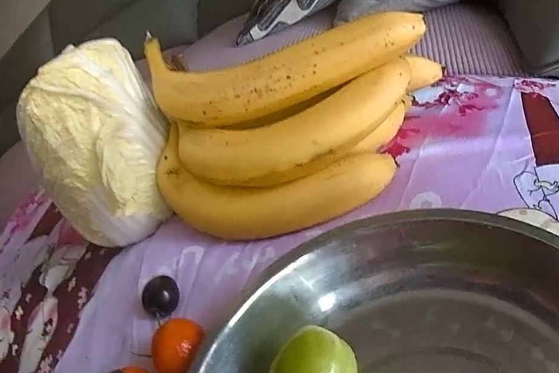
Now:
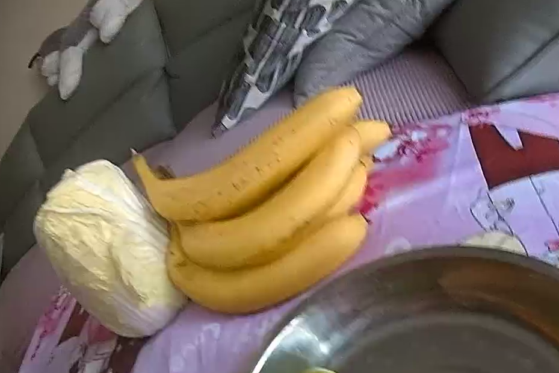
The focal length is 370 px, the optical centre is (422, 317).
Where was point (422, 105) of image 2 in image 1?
[471, 59]
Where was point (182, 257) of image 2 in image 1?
[175, 163]
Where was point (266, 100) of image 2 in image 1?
[303, 18]
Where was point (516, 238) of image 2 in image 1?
out of view
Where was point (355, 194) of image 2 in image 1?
[389, 133]
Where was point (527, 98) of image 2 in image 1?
out of view
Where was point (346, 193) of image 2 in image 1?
[380, 128]
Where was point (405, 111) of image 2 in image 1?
[452, 61]
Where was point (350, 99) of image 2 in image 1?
[414, 26]
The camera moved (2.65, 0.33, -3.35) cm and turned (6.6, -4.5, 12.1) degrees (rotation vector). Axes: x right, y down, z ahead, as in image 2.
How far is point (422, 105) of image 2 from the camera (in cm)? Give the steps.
In image 1: (471, 59)
Lens distortion: too large to triangulate
Depth ≈ 40.8 cm
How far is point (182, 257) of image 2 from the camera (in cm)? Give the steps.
In image 1: (175, 163)
Lens distortion: too large to triangulate
Depth ≈ 25.0 cm
